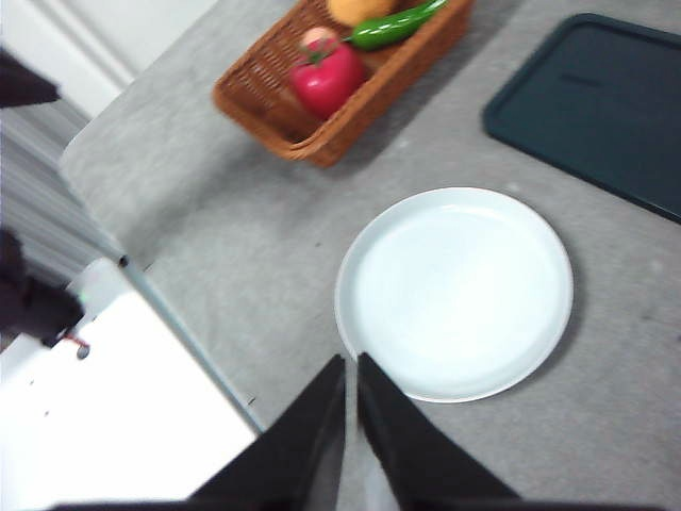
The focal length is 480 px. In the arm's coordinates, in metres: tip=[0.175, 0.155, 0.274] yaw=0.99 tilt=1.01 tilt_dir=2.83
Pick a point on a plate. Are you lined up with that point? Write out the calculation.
Plate: pixel (454, 282)
Going straight down, the gripper lands at: (496, 495)
Gap right in the image ≈ -0.006 m
Gap up in the image ≈ 0.156 m
Image right, in the arm's axes = (cos(yaw), sin(yaw)) = (cos(0.99), sin(0.99)) = (0.549, 0.836)
Image up, in the arm's axes = (-sin(yaw), cos(yaw)) = (-0.836, 0.549)
Move = gap right × image right + gap up × image up = -0.006 × (0.549, 0.836) + 0.156 × (-0.836, 0.549) = (-0.134, 0.081) m
Target = tip + move = (0.175, 0.155) + (-0.134, 0.081) = (0.041, 0.236) m
Length of the move = √((-0.134)² + 0.081²) = 0.157 m
Lined up (within 0.02 m)? 0.157 ≥ 0.02, so no
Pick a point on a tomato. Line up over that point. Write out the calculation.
Tomato: pixel (332, 73)
Going straight down, the gripper lands at: (496, 495)
Gap right in the image ≈ -0.083 m
Gap up in the image ≈ 0.362 m
Image right, in the arm's axes = (cos(yaw), sin(yaw)) = (cos(0.99), sin(0.99)) = (0.549, 0.836)
Image up, in the arm's axes = (-sin(yaw), cos(yaw)) = (-0.836, 0.549)
Move = gap right × image right + gap up × image up = -0.083 × (0.549, 0.836) + 0.362 × (-0.836, 0.549) = (-0.348, 0.129) m
Target = tip + move = (0.175, 0.155) + (-0.348, 0.129) = (-0.173, 0.284) m
Length of the move = √((-0.348)² + 0.129²) = 0.371 m
Lined up already (within 0.02 m)? 0.371 ≥ 0.02, so no
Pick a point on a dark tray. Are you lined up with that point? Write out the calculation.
Dark tray: pixel (592, 105)
Going straight down, the gripper lands at: (496, 495)
Gap right in the image ≈ 0.134 m
Gap up in the image ≈ 0.301 m
Image right, in the arm's axes = (cos(yaw), sin(yaw)) = (cos(0.99), sin(0.99)) = (0.549, 0.836)
Image up, in the arm's axes = (-sin(yaw), cos(yaw)) = (-0.836, 0.549)
Move = gap right × image right + gap up × image up = 0.134 × (0.549, 0.836) + 0.301 × (-0.836, 0.549) = (-0.178, 0.277) m
Target = tip + move = (0.175, 0.155) + (-0.178, 0.277) = (-0.003, 0.432) m
Length of the move = √((-0.178)² + 0.277²) = 0.329 m
Lined up (within 0.02 m)? 0.329 ≥ 0.02, so no
